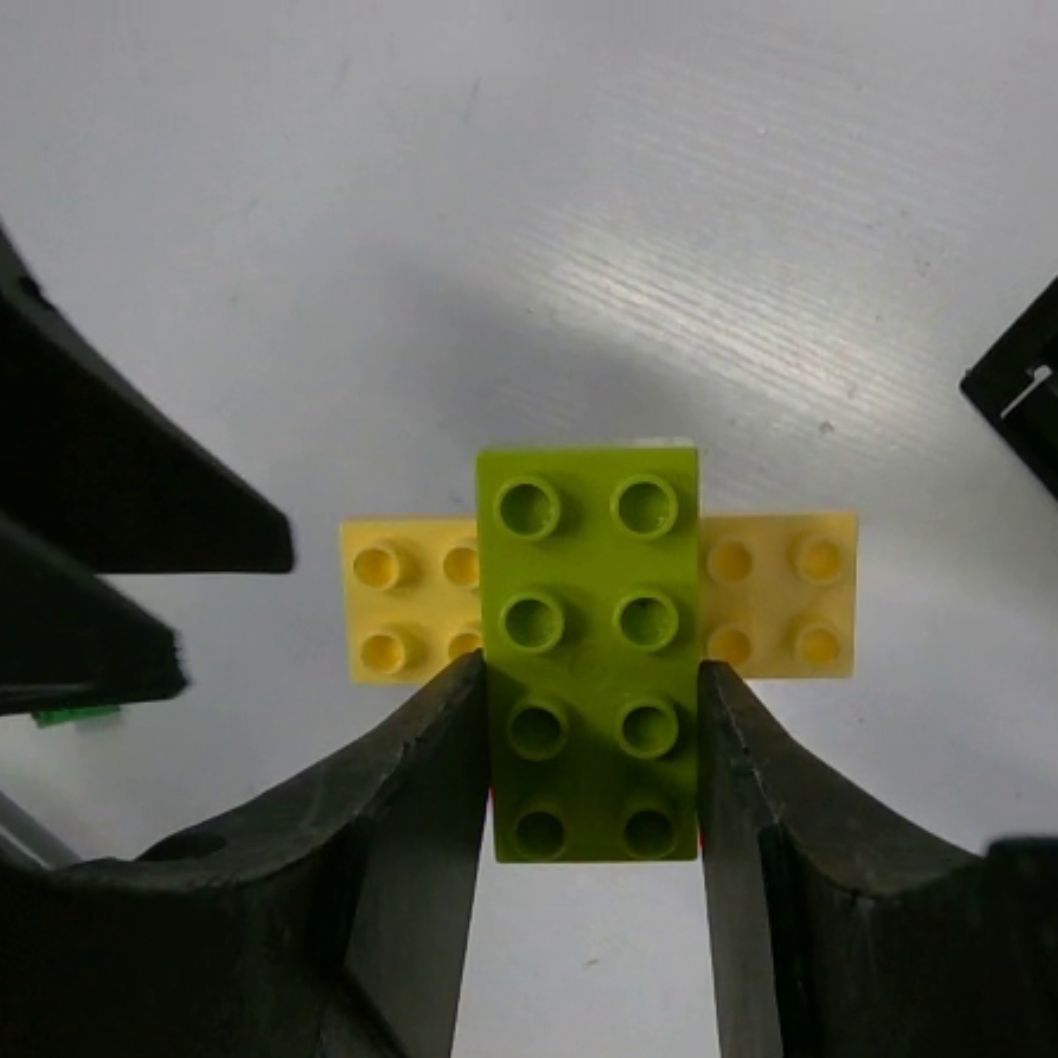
Prompt: To start with the rightmost of the two items in the image, which should the arm pick up, the lime-green brick at [587, 532] or the yellow brick at [776, 570]?
Response: the yellow brick

Prompt: If every pixel's x is replaced by the image width minus x, which side of the yellow brick at [776, 570] does the lime-green brick at [587, 532] land on, right or left?
Response: right

